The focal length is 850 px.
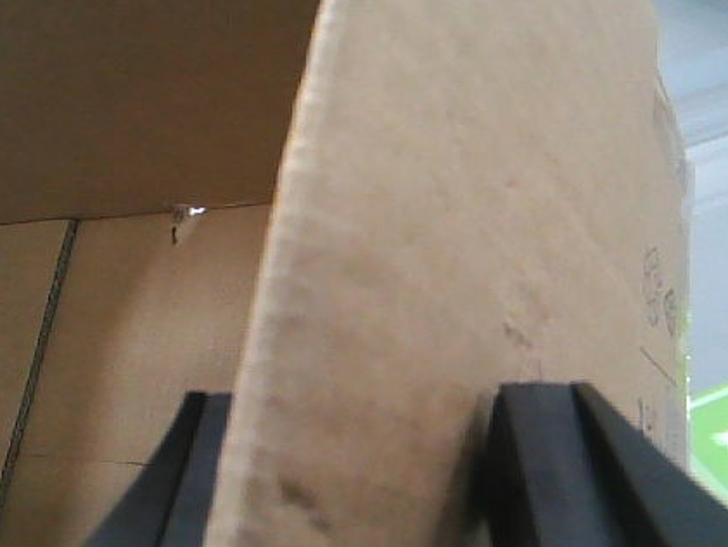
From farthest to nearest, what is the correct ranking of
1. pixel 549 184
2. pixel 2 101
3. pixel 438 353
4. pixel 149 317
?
pixel 149 317 > pixel 2 101 > pixel 549 184 > pixel 438 353

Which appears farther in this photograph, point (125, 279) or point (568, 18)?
point (125, 279)

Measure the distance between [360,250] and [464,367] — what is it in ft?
0.084

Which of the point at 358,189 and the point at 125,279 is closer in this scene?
the point at 358,189

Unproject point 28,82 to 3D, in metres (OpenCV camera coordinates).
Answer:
(-0.123, -0.070, 0.310)

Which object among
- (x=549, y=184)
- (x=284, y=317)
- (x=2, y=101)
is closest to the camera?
(x=284, y=317)

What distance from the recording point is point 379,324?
0.284 feet

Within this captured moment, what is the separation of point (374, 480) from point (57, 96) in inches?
10.82

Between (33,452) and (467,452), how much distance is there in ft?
1.102

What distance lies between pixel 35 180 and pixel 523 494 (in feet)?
1.130

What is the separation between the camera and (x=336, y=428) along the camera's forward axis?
8.0 cm

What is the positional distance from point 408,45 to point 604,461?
5.0 cm

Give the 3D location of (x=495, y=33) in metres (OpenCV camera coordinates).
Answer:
(0.018, -0.033, 0.114)

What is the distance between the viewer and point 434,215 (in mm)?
98

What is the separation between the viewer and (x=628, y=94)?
0.182m

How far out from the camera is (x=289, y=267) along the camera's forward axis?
0.077 m

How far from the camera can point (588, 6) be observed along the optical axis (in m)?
0.159

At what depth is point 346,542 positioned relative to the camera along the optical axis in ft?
0.263

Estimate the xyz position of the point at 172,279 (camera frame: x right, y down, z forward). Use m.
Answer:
(-0.089, 0.003, 0.397)

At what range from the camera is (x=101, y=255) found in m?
0.415

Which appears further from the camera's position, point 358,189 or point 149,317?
point 149,317

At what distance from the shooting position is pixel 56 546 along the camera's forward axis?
369mm

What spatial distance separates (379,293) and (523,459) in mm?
24
